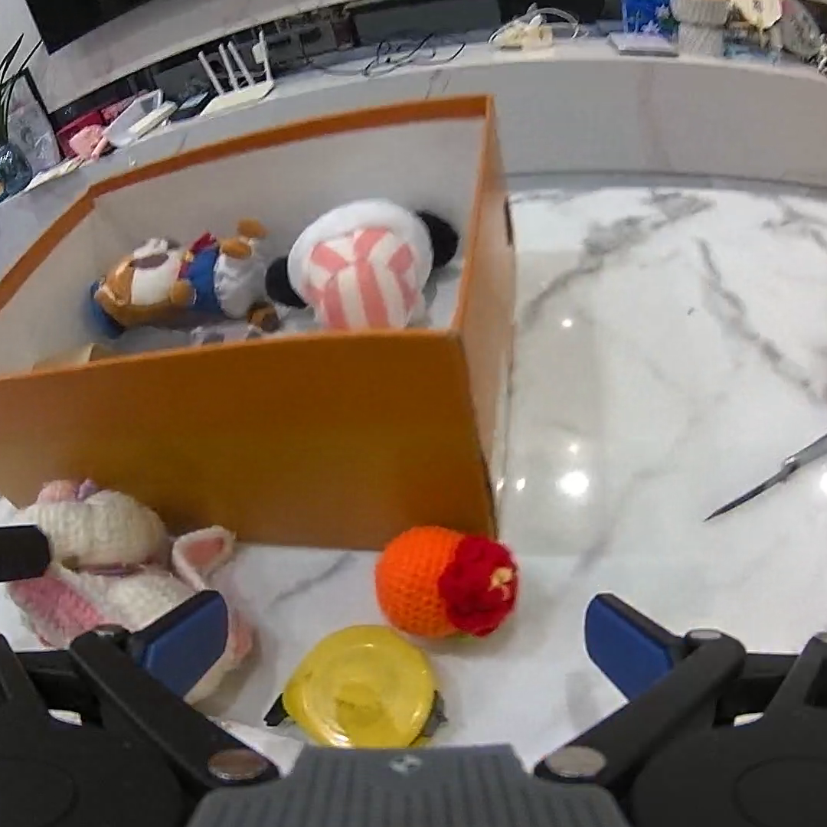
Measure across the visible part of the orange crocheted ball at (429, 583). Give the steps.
Actual size ≈ 4.9 cm
Edge pixels: (374, 583), (518, 583)
Size in pixels = 518 − 374 = 144 px
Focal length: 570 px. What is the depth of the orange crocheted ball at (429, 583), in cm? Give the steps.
Depth = focal length × actual size / size in pixels = 570 × 4.9 / 144 = 19.4 cm
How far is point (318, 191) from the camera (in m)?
0.305
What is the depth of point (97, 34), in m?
1.037
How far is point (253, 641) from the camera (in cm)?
21.9
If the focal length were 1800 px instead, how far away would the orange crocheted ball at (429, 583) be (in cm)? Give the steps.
Depth = focal length × actual size / size in pixels = 1800 × 4.9 / 144 = 61.2 cm
